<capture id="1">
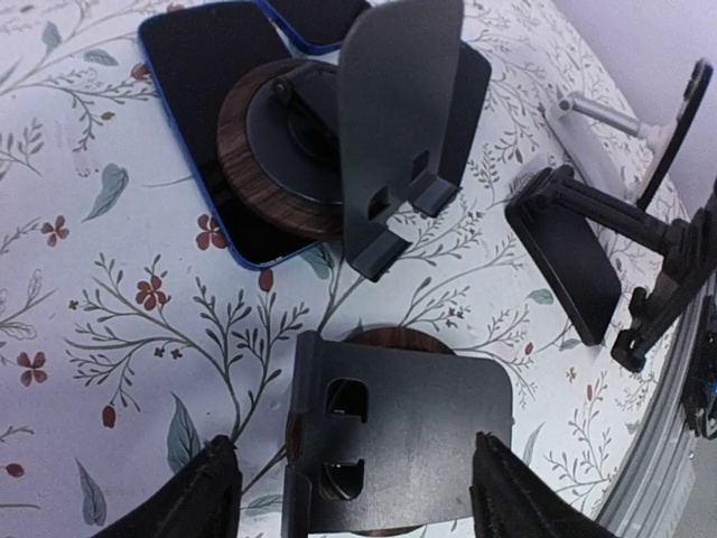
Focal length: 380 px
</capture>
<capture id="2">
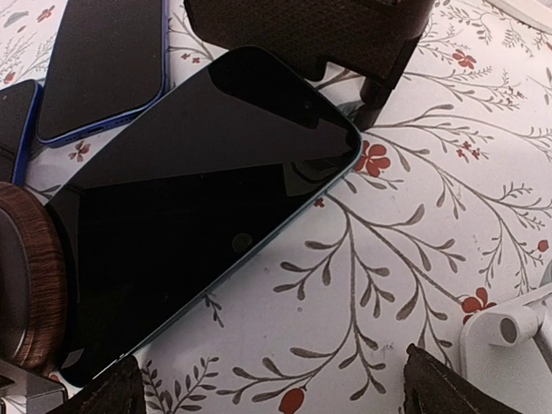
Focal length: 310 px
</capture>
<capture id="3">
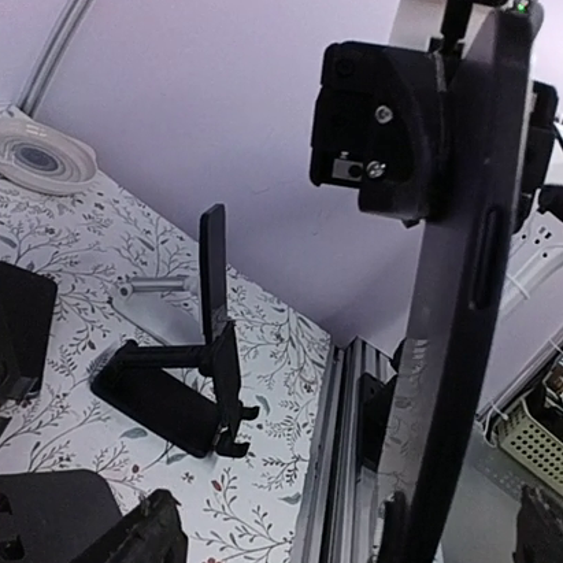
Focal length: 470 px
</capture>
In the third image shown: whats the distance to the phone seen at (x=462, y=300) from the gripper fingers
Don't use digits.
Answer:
fifty-four millimetres
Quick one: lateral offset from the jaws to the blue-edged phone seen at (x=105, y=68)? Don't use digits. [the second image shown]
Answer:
left: seventy-nine millimetres
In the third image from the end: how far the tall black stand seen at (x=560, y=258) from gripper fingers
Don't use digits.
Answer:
one hundred eighty-eight millimetres
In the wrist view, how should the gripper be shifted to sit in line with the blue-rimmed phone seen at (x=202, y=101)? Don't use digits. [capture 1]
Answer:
left: sixty-eight millimetres / up: eighty-seven millimetres
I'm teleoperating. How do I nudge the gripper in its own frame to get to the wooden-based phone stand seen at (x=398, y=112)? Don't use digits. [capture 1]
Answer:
right: fourteen millimetres / up: eighty-one millimetres / forward: sixty-six millimetres
